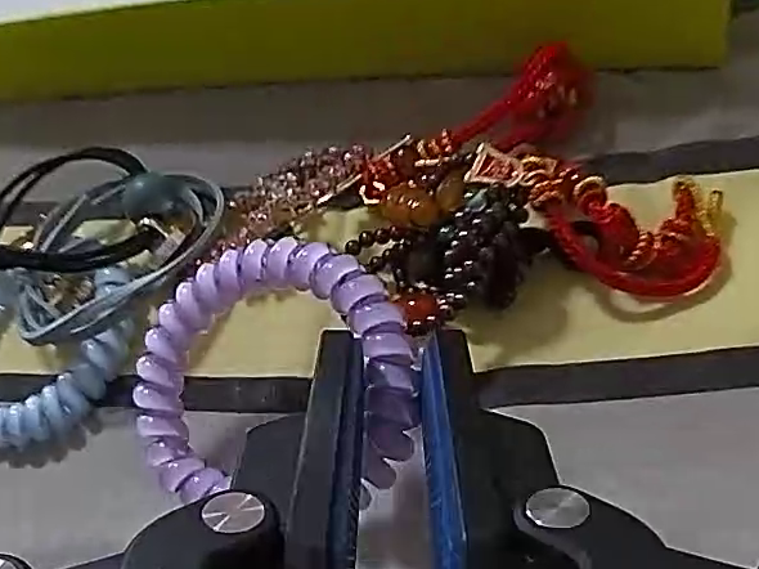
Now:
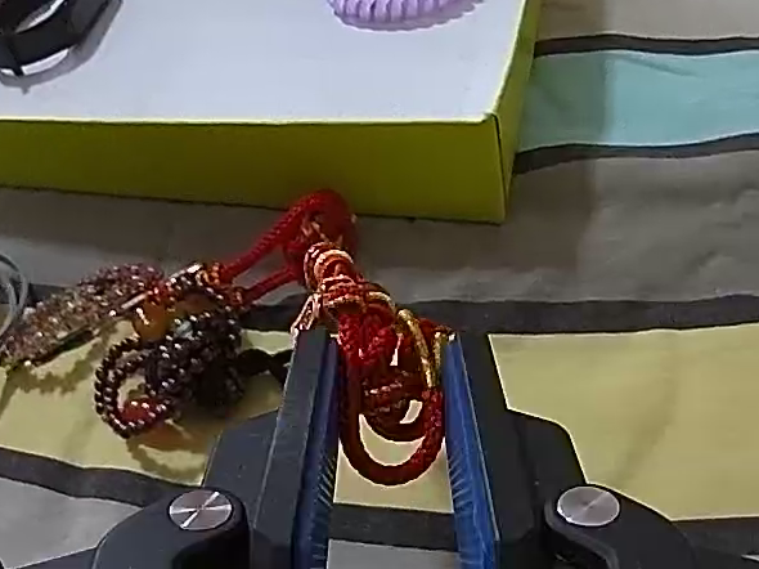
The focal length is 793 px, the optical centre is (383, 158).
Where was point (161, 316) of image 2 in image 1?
[408, 195]
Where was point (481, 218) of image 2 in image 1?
[698, 64]
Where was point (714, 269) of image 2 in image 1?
out of view
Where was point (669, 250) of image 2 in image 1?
out of view
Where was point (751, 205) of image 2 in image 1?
out of view
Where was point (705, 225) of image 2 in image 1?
out of view
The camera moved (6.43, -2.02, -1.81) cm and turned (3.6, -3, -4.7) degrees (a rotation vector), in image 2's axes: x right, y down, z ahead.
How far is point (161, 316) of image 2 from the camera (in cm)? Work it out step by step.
Match in image 1: (408, 195)
Lens distortion: too large to triangulate
Depth by eye ≈ 17.8 cm
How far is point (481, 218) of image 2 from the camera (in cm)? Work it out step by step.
Match in image 1: (698, 64)
Lens distortion: too large to triangulate
Depth by eye ≈ 19.6 cm
